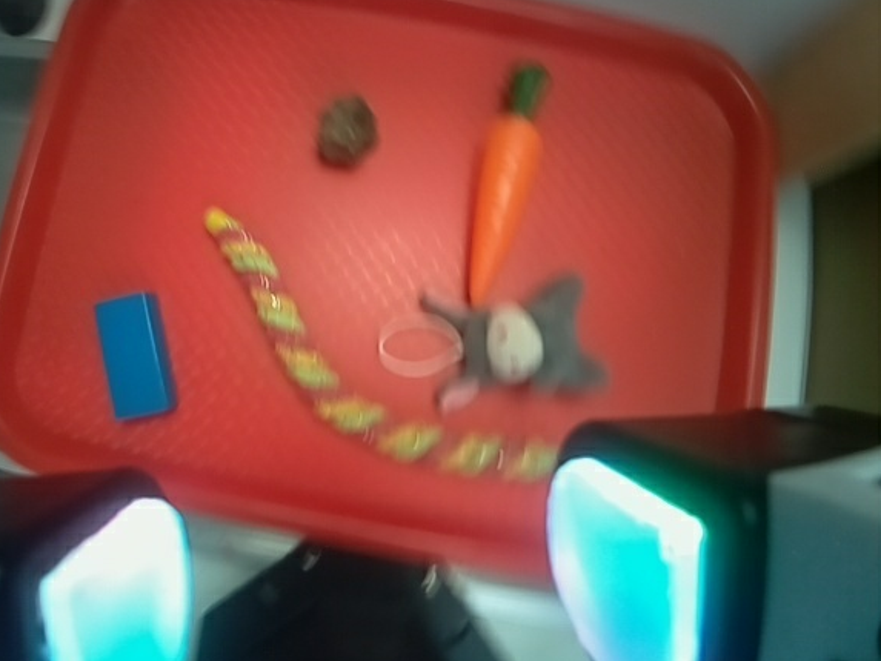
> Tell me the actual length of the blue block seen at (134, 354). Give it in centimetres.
6.3 cm
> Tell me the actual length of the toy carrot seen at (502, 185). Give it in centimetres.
13.9 cm
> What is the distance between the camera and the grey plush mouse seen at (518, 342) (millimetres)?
257 mm
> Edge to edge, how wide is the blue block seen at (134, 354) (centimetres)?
3.4 cm
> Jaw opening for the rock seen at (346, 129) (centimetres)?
3.2 cm
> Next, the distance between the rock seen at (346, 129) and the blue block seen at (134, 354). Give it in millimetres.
162 mm
